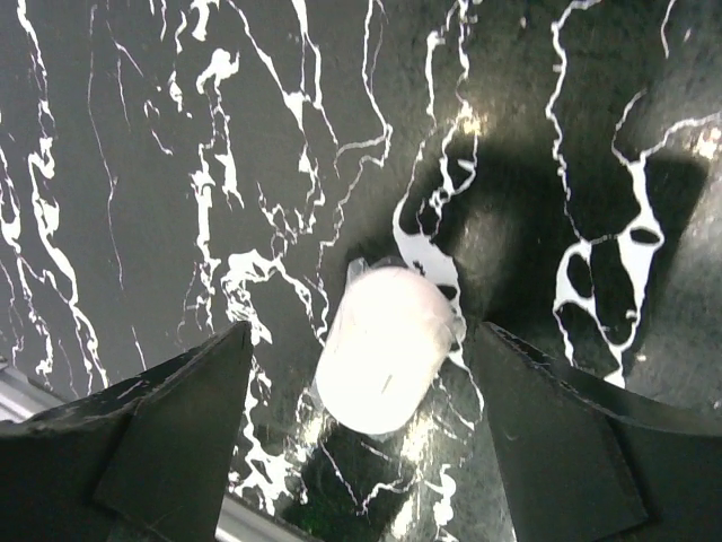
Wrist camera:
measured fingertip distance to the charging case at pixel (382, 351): 1.0 centimeters
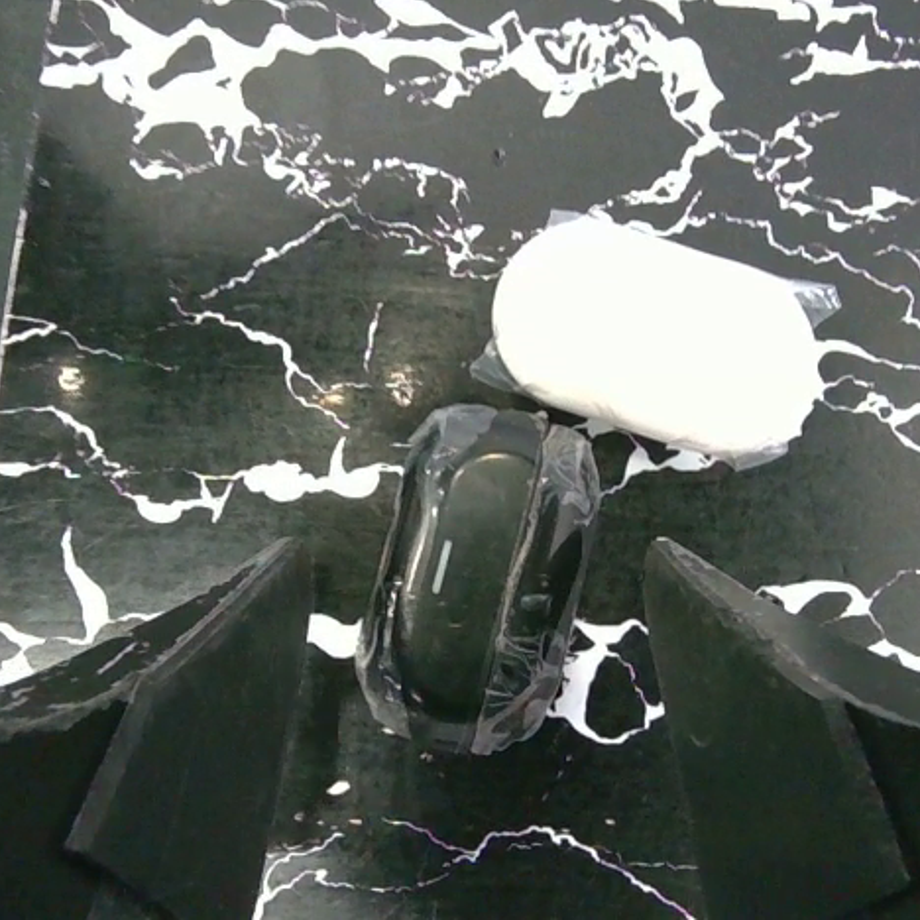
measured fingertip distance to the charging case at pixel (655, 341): 5.7 centimeters
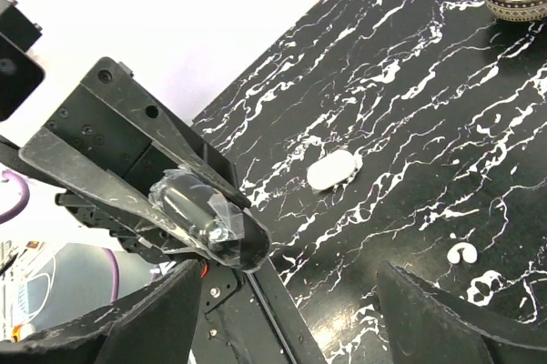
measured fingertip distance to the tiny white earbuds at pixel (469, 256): 28.8 centimeters
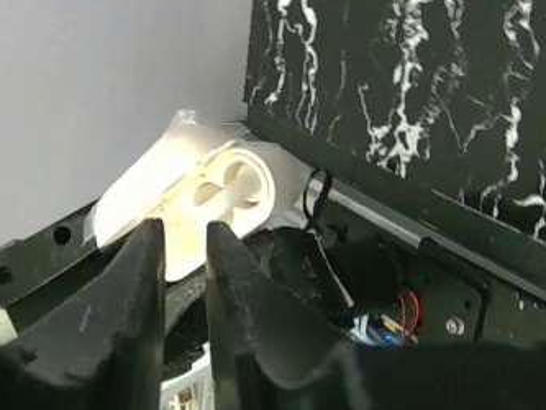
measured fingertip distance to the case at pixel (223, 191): 3.9 centimeters
